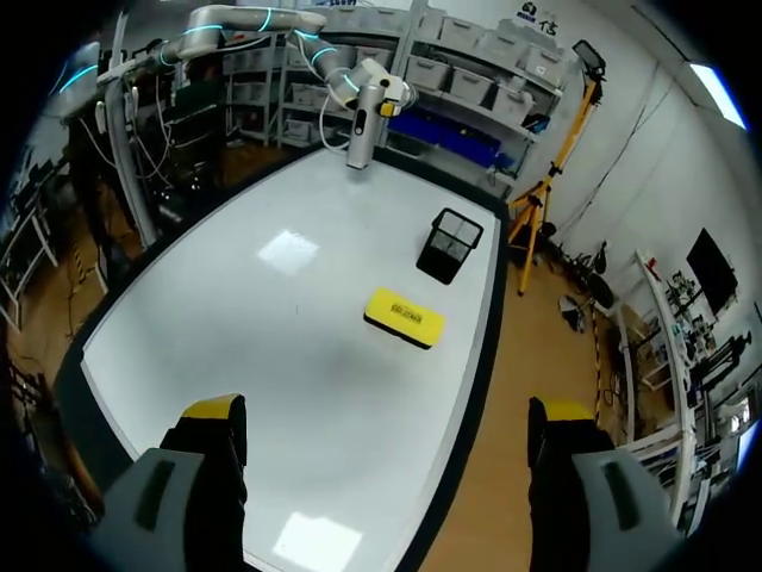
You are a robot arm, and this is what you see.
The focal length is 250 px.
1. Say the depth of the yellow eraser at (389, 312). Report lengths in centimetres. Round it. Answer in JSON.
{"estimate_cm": 34}
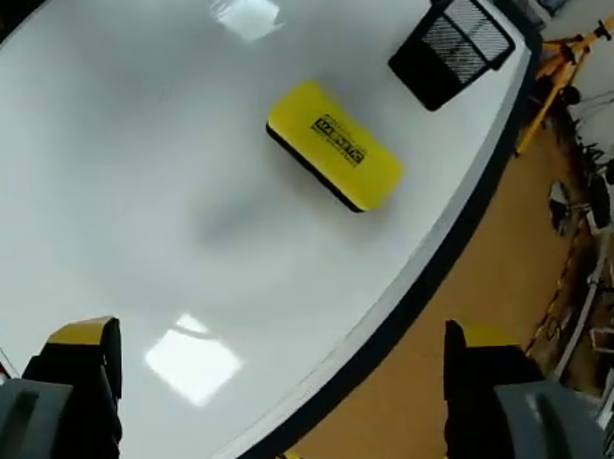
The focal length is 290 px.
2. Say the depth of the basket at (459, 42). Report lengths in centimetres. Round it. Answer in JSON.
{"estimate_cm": 17}
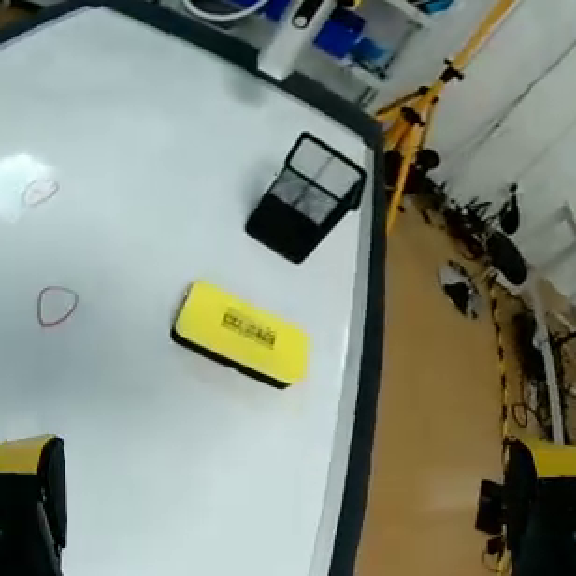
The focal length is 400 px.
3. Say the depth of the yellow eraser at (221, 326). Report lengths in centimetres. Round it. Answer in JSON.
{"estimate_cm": 30}
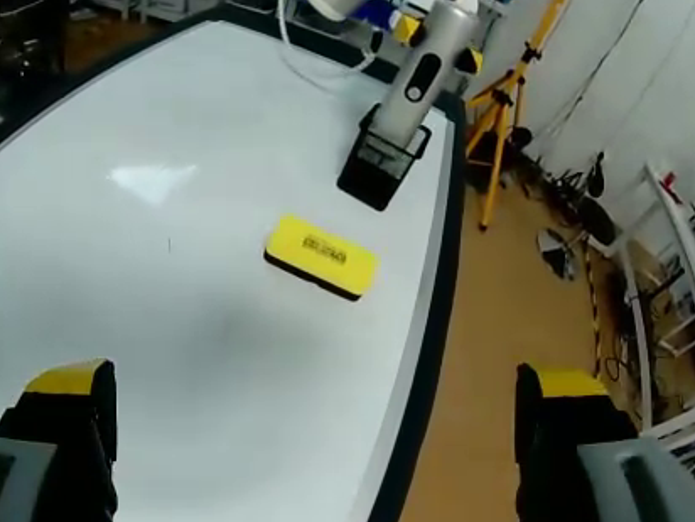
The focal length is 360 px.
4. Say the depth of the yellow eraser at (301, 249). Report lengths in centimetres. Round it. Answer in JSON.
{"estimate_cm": 35}
